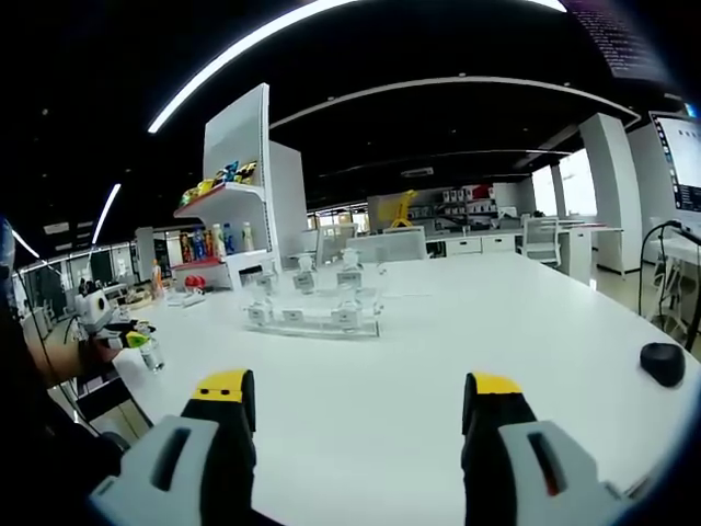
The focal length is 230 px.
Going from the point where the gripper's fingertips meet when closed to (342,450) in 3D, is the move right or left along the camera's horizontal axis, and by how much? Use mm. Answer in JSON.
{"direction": "left", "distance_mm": 27}

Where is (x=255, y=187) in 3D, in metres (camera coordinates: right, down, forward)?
(-0.591, -0.438, 1.181)

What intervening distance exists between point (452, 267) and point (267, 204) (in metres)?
1.071

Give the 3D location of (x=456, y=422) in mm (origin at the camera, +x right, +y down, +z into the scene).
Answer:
(96, 156, 175)

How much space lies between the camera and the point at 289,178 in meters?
3.520

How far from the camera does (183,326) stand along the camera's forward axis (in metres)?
0.532

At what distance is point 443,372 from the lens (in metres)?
0.267

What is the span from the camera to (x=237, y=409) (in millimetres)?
67

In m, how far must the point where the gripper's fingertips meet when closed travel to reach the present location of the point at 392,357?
0.219

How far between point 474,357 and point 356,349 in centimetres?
19.0

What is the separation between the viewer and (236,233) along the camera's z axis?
1.297 m

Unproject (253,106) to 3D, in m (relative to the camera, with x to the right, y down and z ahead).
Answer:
(-0.719, -1.074, 1.185)

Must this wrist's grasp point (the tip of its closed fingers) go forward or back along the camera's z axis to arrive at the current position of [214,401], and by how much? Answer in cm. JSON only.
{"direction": "back", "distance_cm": 6.1}

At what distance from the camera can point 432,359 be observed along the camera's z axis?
0.300 meters

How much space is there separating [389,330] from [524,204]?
260.58 inches

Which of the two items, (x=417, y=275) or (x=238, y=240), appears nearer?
(x=417, y=275)

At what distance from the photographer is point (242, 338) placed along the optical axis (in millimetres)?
449

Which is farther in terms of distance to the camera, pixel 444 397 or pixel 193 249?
pixel 193 249

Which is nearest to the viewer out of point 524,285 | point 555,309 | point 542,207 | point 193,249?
point 555,309

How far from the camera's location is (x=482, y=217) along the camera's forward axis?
17.824ft

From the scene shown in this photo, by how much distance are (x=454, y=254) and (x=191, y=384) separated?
96.42 inches

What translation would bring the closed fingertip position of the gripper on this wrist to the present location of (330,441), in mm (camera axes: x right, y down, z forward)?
(-39, 117, 49)

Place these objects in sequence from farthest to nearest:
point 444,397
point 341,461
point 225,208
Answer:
1. point 225,208
2. point 444,397
3. point 341,461

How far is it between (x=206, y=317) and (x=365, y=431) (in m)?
0.649

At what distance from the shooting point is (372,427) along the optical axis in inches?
7.50

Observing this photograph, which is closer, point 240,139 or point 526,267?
point 526,267
